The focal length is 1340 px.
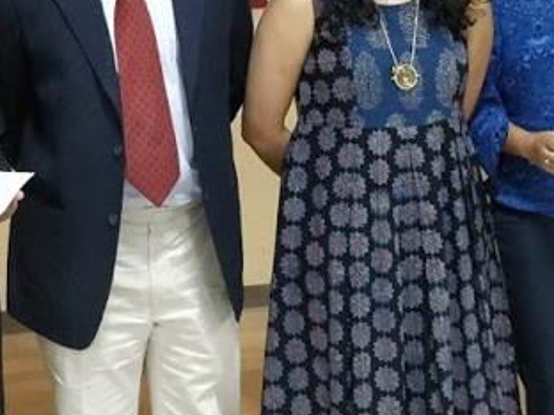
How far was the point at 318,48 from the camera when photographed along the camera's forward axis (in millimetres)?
2197

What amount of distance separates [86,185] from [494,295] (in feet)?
2.39

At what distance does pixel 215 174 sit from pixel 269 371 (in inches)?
14.5

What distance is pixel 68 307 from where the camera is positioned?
213 centimetres

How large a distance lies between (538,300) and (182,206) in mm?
637

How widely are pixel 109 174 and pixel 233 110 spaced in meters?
0.31

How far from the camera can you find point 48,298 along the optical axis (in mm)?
2142

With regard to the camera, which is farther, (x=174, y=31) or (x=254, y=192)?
(x=254, y=192)

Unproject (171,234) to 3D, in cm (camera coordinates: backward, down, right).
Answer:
(-219, 4, -17)

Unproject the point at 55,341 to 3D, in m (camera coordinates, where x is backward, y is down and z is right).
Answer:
(-2.16, 0.21, -0.35)

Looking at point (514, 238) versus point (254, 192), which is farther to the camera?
point (254, 192)

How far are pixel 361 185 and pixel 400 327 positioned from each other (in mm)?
251

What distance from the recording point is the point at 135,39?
2.12m

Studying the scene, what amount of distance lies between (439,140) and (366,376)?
0.41 m

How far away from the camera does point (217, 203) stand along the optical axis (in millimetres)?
2177

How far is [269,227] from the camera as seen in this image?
12.3 ft

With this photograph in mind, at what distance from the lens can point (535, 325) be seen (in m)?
2.32

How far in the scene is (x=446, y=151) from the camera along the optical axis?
2240mm

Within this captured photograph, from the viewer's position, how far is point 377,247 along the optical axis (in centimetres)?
222

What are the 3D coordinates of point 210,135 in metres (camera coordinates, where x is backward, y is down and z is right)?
(-2.16, -0.12, -0.11)
